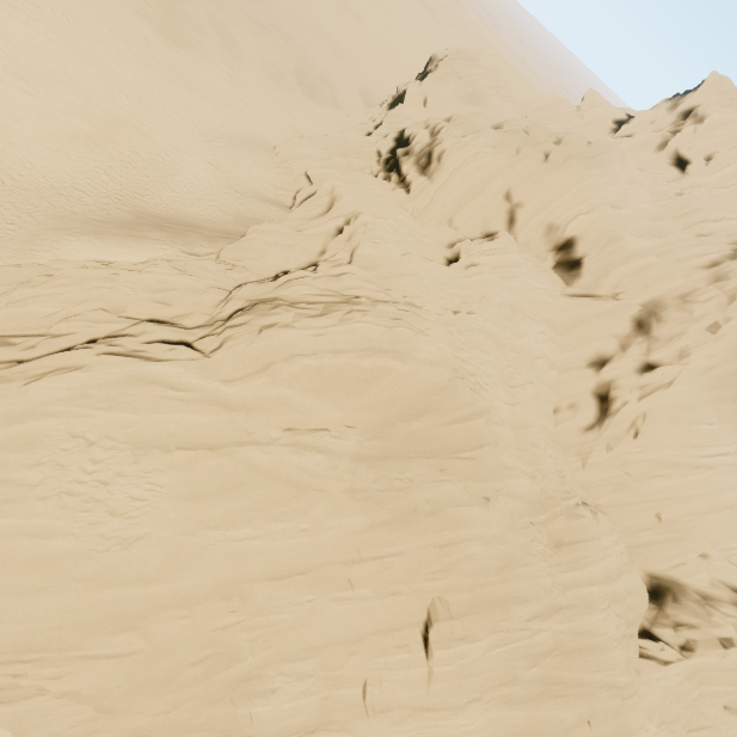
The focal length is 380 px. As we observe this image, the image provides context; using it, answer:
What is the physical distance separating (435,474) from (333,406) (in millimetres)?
5155

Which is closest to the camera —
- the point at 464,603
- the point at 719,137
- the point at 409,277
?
the point at 464,603

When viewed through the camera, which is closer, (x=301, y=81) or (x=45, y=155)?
(x=45, y=155)

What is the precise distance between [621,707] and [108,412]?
25479 millimetres

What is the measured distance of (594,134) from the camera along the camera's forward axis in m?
32.2

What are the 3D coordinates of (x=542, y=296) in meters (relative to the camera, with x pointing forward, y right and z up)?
(23.70, 10.72, 4.41)

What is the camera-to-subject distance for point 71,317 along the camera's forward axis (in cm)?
1466

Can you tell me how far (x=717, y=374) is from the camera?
21433mm

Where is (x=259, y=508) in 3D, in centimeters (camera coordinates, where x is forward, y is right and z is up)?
(1318, -377, -484)

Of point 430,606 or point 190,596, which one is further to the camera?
point 430,606

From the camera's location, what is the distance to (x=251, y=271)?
1986 centimetres

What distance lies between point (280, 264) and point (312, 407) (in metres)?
9.96

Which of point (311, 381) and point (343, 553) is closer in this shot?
point (311, 381)

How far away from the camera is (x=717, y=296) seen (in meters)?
21.1

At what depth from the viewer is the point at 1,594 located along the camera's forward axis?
31.5 feet

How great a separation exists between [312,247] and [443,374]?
1222 cm

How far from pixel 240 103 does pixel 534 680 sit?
160 feet

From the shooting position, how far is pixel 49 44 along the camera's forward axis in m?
26.0

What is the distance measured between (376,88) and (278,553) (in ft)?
255

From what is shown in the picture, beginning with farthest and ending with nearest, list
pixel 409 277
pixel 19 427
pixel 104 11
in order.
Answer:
1. pixel 104 11
2. pixel 409 277
3. pixel 19 427

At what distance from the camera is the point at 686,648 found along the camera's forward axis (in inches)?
808

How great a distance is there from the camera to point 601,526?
60.4 ft

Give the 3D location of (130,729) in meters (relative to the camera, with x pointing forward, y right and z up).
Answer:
(16.09, -10.10, -15.31)
